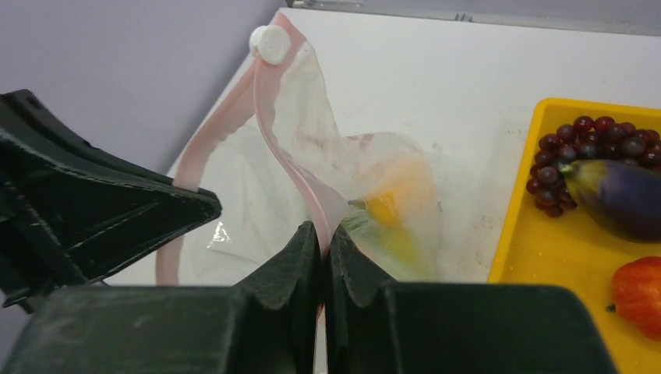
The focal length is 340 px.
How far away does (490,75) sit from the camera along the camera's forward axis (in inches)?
21.09

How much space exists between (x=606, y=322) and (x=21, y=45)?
0.799m

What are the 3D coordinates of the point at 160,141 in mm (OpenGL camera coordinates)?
(-336, 90, -674)

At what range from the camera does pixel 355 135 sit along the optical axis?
554 millimetres

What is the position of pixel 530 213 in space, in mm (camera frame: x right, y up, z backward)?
(255, -35, -423)

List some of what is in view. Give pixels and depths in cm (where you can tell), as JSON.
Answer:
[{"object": "white slider", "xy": [269, 43]}, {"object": "purple eggplant", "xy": [616, 195], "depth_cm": 31.5}]

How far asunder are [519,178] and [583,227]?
0.100 meters

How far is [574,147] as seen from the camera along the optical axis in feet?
1.306

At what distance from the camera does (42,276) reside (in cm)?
16.5

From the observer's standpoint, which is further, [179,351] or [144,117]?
[144,117]

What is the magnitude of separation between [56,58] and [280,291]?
2.006ft

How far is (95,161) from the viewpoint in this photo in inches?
7.20

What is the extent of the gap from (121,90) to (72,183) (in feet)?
1.660

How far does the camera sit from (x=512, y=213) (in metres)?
0.377

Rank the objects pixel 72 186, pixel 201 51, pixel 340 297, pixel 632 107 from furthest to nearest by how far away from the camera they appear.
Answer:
1. pixel 201 51
2. pixel 632 107
3. pixel 72 186
4. pixel 340 297

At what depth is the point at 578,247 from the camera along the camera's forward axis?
0.392 metres

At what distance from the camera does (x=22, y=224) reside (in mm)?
156
